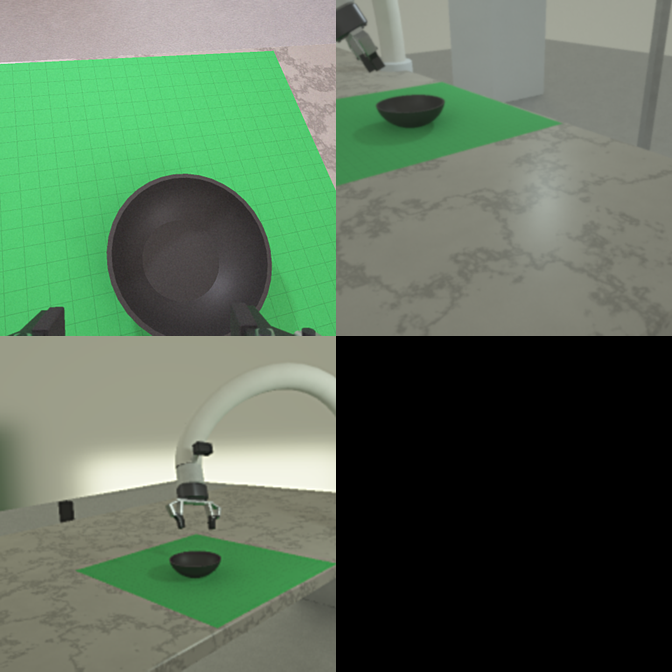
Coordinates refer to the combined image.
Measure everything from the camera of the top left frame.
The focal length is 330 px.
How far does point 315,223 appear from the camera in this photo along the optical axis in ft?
0.899

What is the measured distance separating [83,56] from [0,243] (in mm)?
980

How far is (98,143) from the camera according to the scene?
265 mm

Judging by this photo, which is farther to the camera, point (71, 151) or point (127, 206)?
point (71, 151)

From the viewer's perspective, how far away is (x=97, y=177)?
253 mm

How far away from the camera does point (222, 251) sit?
0.795 ft

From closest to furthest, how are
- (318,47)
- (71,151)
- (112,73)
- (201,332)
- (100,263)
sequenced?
(201,332), (100,263), (71,151), (112,73), (318,47)

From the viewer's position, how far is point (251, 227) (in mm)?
231

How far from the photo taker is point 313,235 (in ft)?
0.883

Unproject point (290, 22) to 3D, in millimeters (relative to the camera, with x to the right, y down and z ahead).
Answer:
(506, -601, 1368)

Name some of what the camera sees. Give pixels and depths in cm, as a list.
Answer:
- bowl (187, 256): 23.8 cm

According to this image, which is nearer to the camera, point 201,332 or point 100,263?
point 201,332

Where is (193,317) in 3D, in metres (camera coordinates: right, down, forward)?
(0.017, 0.097, 0.214)

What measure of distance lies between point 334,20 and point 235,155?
57.28 inches

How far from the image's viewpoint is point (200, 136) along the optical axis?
287 mm

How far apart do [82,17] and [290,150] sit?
1084 millimetres

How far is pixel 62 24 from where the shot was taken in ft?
3.706

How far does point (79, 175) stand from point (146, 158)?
5.5 centimetres
